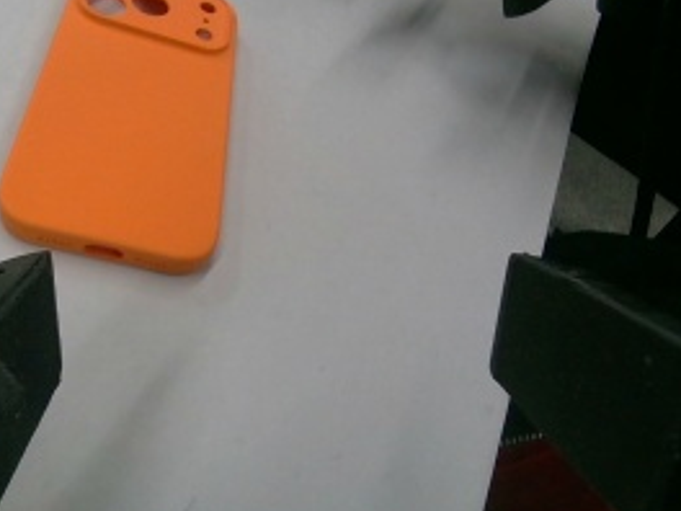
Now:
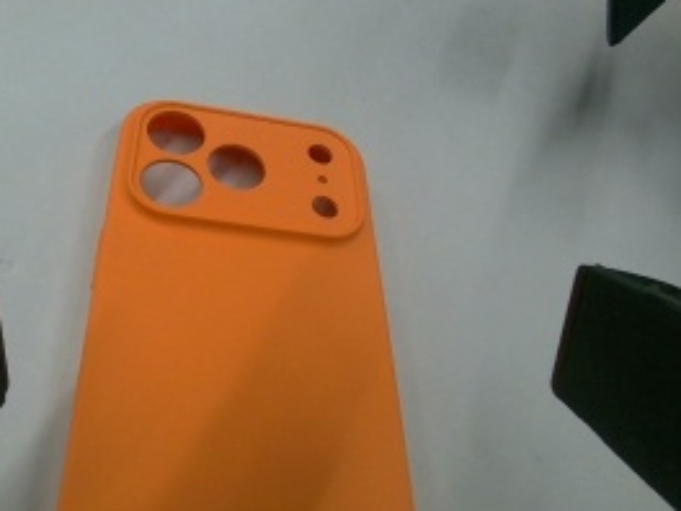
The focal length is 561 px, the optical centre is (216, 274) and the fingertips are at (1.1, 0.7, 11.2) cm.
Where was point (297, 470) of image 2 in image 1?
[159, 148]
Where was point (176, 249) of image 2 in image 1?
[104, 36]
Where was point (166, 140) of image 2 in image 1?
out of view
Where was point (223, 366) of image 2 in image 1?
[124, 96]
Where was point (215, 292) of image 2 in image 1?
[125, 62]
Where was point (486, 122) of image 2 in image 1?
[335, 20]
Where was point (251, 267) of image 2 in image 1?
[150, 54]
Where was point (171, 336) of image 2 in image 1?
[94, 77]
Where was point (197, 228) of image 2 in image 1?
[119, 29]
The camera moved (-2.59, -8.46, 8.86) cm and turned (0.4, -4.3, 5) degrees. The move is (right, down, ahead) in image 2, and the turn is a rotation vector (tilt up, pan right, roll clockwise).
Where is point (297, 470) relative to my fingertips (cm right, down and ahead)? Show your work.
In image 1: (159, 148)
Lens distortion: small
Without the rotation = (159, 148) rotated by (-0.4, 4.3, -5) degrees = (191, 156)
Parallax in y = 156 − 470 = -314 px
Pixels from centre = 156 − 274 = -118 px
Depth = (focal length × move down − pixels from centre × move ahead) ÷ parallax = (561 × (-8.46) − (-118) × 8.86) ÷ (-314) = (-4746.06 − (-1045.48)) ÷ (-314) = -3700.58 ÷ (-314) = 11.8 cm
Right of the camera = (x − centre x) × depth ÷ focal length = (297 − 216) × 11.8 ÷ 561 = 1.7 cm
Down from the camera = (y − centre y) × depth ÷ focal length = (470 − 274) × 11.8 ÷ 561 = 4.1 cm
Offset = (right, down, depth) − fingertips = (1.7, 4.1, 11.8) − (1.1, 0.7, 11.2) = (0.6, 3.4, 0.6) cm
Between the fingers? no
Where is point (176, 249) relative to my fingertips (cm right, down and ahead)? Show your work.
In image 1: (104, 36)
Lens distortion: small
Without the rotation = (104, 36) rotated by (-0.4, 4.3, -5) degrees = (128, 52)
Parallax in y = 52 − 249 = -197 px
Pixels from centre = 52 − 274 = -222 px
Depth = (focal length × move down − pixels from centre × move ahead) ÷ parallax = (561 × (-8.46) − (-222) × 8.86) ÷ (-197) = (-4746.06 − (-1966.92)) ÷ (-197) = -2779.14 ÷ (-197) = 14.1 cm
Right of the camera = (x − centre x) × depth ÷ focal length = (176 − 216) × 14.1 ÷ 561 = -1.0 cm
Down from the camera = (y − centre y) × depth ÷ focal length = (249 − 274) × 14.1 ÷ 561 = -0.6 cm
Offset = (right, down, depth) − fingertips = (-1.0, -0.6, 14.1) − (1.1, 0.7, 11.2) = (-2.1, -1.3, 2.9) cm
Between the fingers? no
